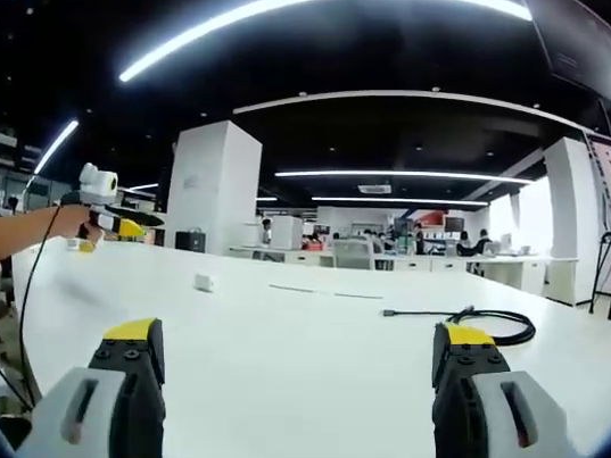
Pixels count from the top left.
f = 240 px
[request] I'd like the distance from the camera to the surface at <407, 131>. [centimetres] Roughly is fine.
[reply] 343
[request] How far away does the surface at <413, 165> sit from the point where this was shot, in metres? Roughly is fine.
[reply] 4.60
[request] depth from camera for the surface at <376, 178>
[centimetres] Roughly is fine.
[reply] 510
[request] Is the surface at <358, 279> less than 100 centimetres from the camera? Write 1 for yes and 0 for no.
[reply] 1
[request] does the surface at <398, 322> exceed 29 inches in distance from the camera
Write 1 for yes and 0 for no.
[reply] 0
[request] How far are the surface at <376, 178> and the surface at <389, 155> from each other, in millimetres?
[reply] 858
